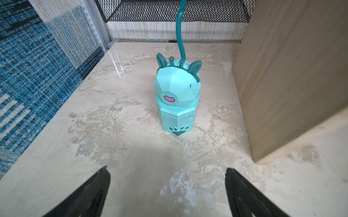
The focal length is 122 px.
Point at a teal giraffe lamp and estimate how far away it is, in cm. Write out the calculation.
Position in the image: (176, 94)
Edges: (159, 65), (200, 69)
Apparent span = sqrt((200 - 159)^2 + (69 - 65)^2) = 41 px
Real span ≈ 4.8 cm
Distance from the camera = focal length * real span / apparent span = 122 * 4.8 / 41 = 14.3 cm
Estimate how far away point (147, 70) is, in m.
0.299
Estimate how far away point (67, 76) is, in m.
0.317
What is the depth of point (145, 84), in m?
0.268
